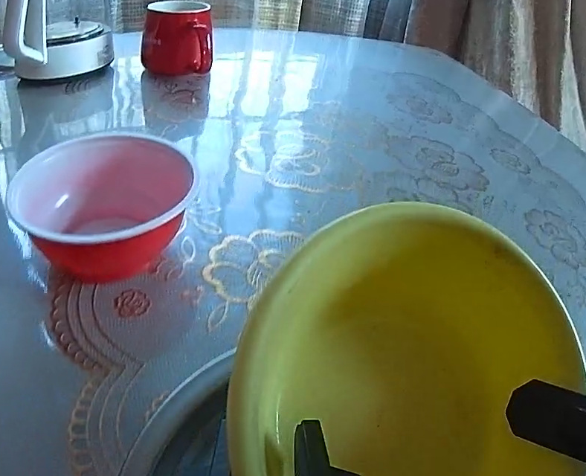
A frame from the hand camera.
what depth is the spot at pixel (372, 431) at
0.132 metres

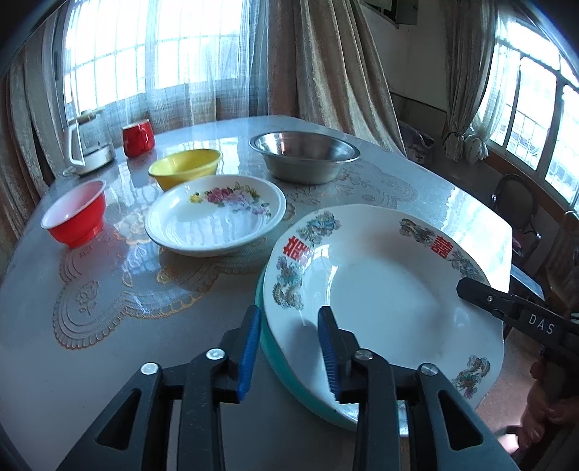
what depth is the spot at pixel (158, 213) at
0.215 metres

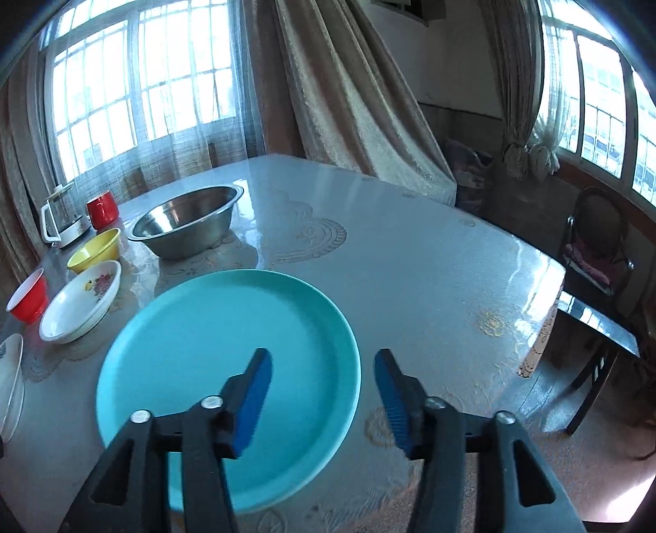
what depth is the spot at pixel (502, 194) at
1.484 metres

